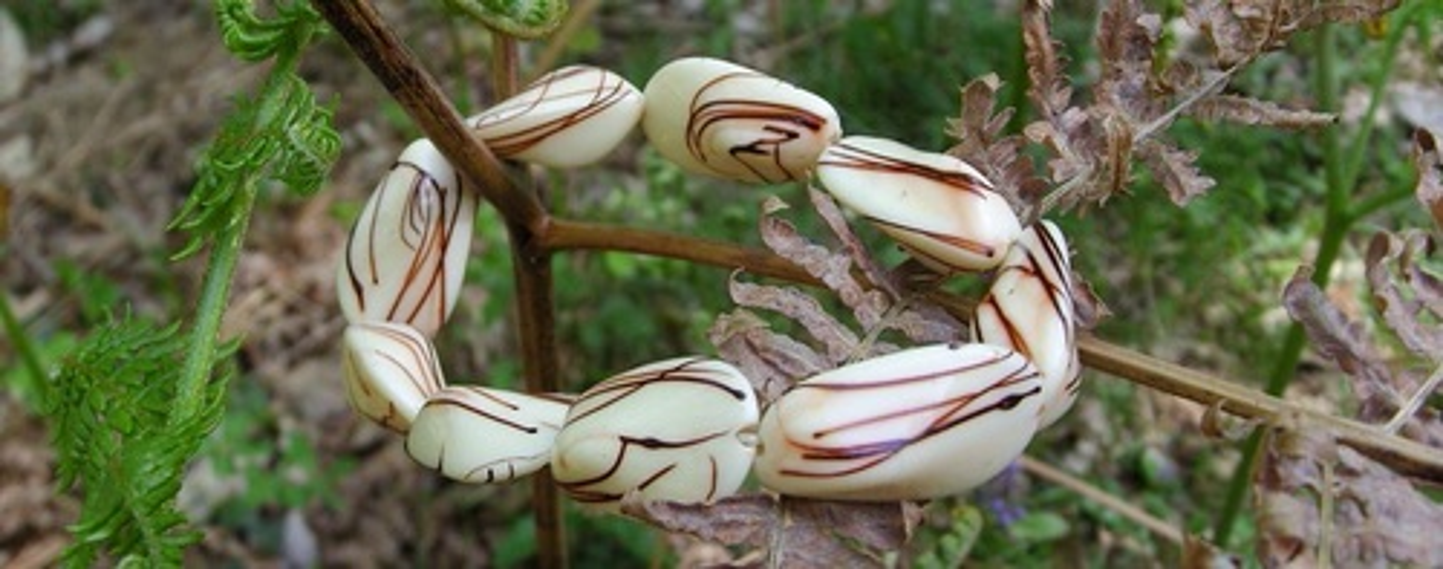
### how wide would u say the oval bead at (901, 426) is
0.5 inches

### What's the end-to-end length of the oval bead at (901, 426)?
It's about 1.0 inches long.

